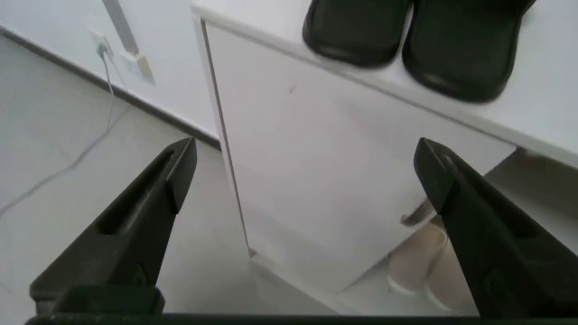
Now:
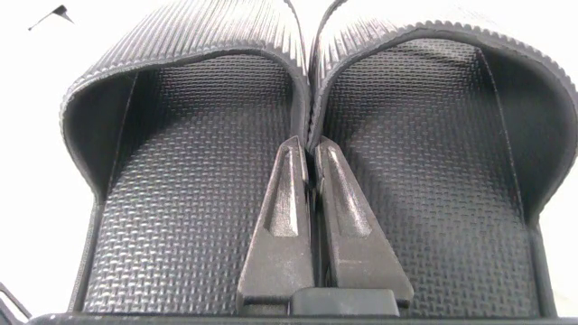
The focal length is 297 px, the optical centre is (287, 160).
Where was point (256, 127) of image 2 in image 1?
out of view
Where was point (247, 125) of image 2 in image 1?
out of view
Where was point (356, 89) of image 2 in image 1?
out of view
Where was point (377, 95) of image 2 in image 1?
out of view
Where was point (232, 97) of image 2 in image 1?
out of view
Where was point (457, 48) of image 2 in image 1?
out of view
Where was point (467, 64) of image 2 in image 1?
out of view
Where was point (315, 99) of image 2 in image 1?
out of view
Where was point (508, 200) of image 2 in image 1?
out of view
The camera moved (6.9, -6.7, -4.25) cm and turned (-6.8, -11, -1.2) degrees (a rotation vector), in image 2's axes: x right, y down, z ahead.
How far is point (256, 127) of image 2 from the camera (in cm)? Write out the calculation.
Match in image 1: out of view, so can't triangulate
Depth by eye: about 13.6 cm
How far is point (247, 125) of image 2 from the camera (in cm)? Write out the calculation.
Match in image 1: out of view, so can't triangulate
Depth by eye: about 13.7 cm
